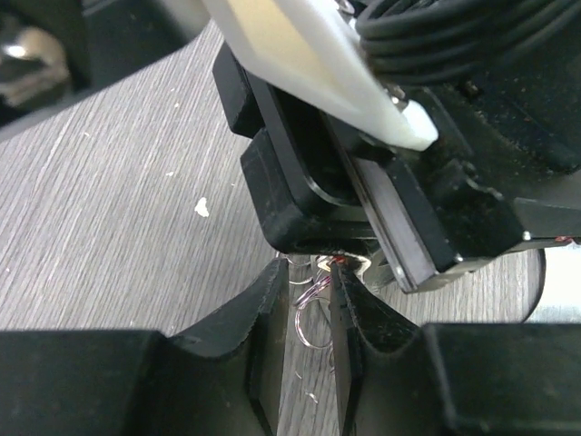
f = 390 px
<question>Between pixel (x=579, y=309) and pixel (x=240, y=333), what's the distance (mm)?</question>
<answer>174</answer>
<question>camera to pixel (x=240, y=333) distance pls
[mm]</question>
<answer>78</answer>
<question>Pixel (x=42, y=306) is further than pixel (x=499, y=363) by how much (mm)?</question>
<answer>156</answer>
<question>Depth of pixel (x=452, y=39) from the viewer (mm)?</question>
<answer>50</answer>
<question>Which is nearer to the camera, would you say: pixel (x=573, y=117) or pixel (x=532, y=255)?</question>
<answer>pixel (x=573, y=117)</answer>
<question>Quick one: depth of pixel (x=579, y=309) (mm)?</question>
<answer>172</answer>
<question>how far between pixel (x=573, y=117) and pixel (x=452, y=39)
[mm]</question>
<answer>28</answer>
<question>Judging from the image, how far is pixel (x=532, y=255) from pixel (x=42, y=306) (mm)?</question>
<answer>234</answer>
